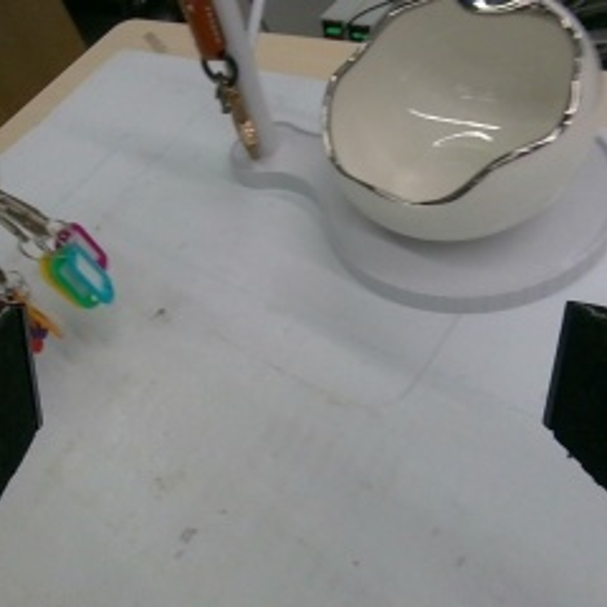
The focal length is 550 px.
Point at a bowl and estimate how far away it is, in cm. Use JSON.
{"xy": [461, 107], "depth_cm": 32.7}
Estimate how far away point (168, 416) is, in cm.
32.0
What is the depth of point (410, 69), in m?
0.319
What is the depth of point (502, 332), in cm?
28.6
